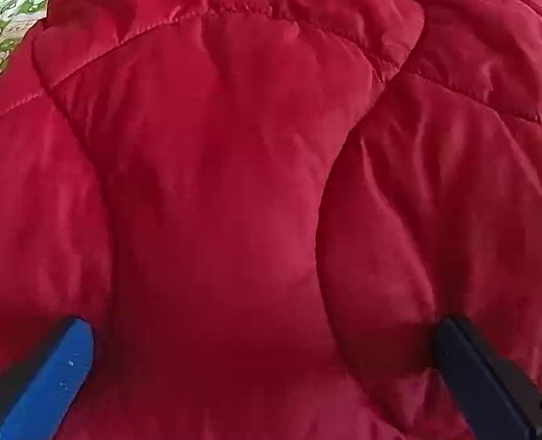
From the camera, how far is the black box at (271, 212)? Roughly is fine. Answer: No black box in view, so I can't say.
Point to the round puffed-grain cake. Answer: I don't see a round puffed-grain cake.
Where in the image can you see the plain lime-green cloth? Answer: This image doesn't seem to have a plain lime-green cloth in it.
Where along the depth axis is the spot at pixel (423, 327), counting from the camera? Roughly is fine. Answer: Roughly 4 in.
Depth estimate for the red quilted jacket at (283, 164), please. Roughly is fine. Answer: The depth is 5 in.
